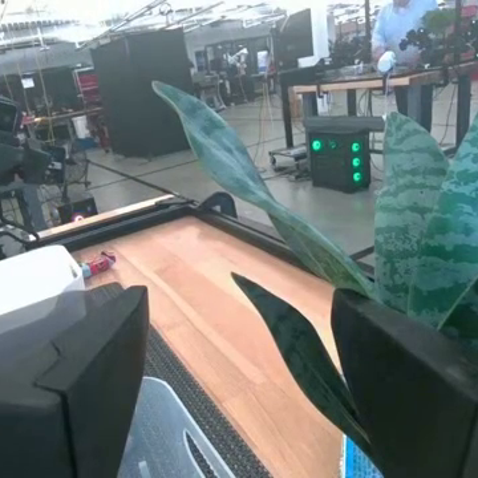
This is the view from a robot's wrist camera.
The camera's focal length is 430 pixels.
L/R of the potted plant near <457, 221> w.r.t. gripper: right
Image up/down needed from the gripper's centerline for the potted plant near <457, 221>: up
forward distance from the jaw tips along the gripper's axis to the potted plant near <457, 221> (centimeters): 3.4
